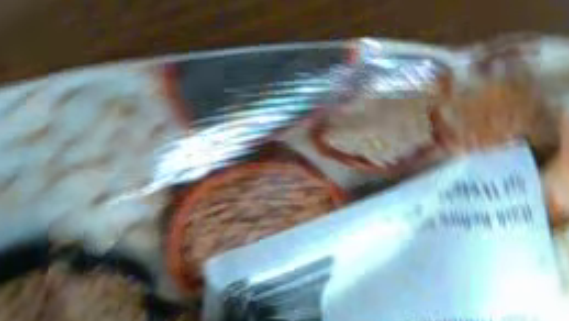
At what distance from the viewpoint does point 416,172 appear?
0.097 m

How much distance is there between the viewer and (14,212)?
0.077 metres

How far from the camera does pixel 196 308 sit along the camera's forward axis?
90 millimetres

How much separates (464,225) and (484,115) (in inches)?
0.63

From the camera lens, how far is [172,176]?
8.5 centimetres

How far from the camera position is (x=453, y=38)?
0.115 metres

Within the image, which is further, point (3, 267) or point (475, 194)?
point (475, 194)

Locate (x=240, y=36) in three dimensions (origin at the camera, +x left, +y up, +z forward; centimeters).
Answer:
(0.6, 1.6, 8.9)

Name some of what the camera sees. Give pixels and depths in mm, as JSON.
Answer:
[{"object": "white label", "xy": [438, 260], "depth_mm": 97}]

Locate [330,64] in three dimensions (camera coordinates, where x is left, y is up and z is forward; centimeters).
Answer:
(-0.6, 1.2, 9.1)

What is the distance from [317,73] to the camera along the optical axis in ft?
0.298

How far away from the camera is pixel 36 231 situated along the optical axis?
0.259 ft

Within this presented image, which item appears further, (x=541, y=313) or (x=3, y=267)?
(x=541, y=313)

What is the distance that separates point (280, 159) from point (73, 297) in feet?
0.097

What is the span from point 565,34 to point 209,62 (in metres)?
0.080

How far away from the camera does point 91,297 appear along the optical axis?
0.275 ft
